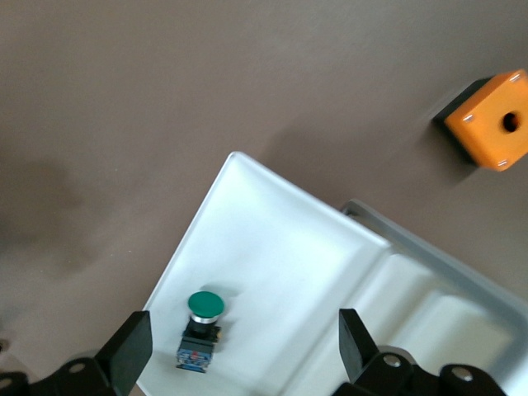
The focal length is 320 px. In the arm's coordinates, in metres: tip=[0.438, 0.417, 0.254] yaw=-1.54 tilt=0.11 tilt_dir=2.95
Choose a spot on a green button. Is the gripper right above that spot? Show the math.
Green button: pixel (206, 304)
Where the gripper would land: (257, 221)
Offset right in the image ≈ -0.051 m
Offset up in the image ≈ -0.078 m
Image right, in the arm's axes = (cos(yaw), sin(yaw)) = (cos(-1.54), sin(-1.54)) = (0.031, -1.000)
Image up, in the arm's axes = (-sin(yaw), cos(yaw)) = (1.000, 0.031)
Move = offset right × image right + offset up × image up = -0.051 × (0.031, -1.000) + (-0.078) × (1.000, 0.031) = (-0.080, 0.049) m
New position = tip + move = (0.438, 0.417) + (-0.080, 0.049) = (0.358, 0.466) m
Length of the move = √((-0.080)² + 0.049²) = 0.094 m
Lined up (within 0.02 m)? 0.094 ≥ 0.02, so no
